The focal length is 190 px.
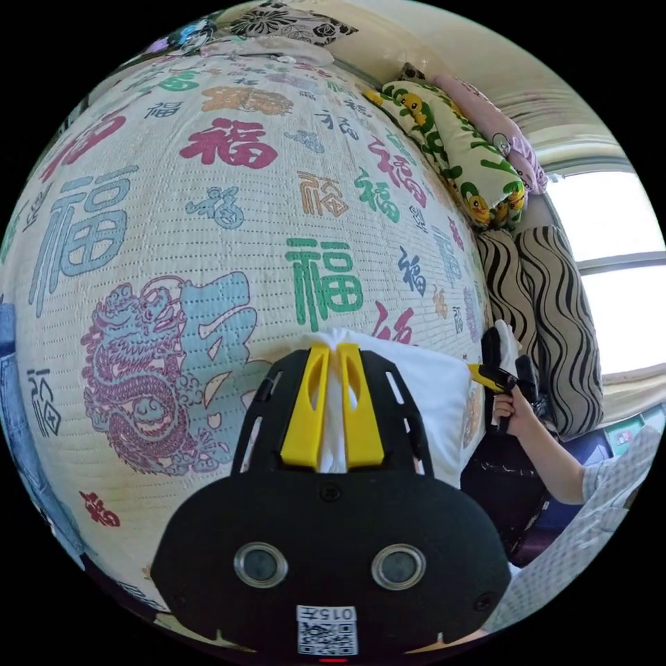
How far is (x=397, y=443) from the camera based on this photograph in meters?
0.064

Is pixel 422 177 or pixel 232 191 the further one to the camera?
pixel 422 177

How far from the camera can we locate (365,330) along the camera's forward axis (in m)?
0.231

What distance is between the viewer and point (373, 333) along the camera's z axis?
0.782ft

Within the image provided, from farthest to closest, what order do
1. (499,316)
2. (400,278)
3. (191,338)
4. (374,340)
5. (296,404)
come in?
(499,316) > (400,278) > (374,340) > (191,338) > (296,404)

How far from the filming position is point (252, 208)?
16.2cm

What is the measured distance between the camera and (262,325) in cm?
16.4

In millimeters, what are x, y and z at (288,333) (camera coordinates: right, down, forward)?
(-44, -7, 178)

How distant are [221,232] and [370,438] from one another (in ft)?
0.644

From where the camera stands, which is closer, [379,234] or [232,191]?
[232,191]

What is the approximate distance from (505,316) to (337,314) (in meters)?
0.862

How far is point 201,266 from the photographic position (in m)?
0.135

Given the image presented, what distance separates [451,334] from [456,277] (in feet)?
0.593

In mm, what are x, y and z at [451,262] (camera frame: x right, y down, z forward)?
(309, -207, 440)

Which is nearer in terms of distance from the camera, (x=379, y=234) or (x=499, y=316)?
(x=379, y=234)

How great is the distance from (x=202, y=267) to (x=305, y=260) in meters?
0.103

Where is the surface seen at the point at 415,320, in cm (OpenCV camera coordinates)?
(13.1, -3.4, 30.2)

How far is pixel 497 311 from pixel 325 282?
86.4 centimetres

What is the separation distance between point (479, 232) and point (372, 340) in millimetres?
976

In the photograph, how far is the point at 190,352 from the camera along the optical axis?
0.420ft

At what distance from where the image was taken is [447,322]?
0.377m

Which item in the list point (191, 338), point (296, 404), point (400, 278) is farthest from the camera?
point (400, 278)

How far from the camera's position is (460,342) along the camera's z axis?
417 mm
